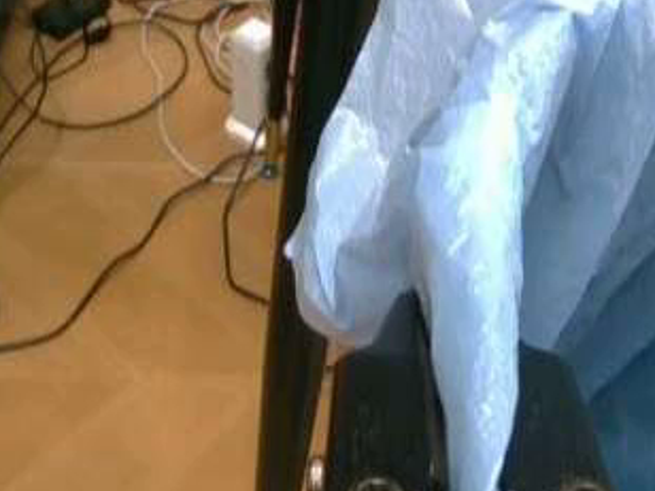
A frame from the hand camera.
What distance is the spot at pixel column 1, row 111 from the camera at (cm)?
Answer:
Estimated at 136.3 centimetres.
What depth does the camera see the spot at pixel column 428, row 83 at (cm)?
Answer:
Around 13.7 centimetres.
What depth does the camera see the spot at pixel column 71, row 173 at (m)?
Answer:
The spot at pixel column 71, row 173 sits about 1.265 metres away.
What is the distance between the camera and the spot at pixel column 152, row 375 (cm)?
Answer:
About 99.5 centimetres.
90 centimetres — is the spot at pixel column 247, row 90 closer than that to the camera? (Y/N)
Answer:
N
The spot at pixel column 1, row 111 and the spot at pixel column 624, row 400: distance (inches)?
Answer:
Around 54.3 inches.
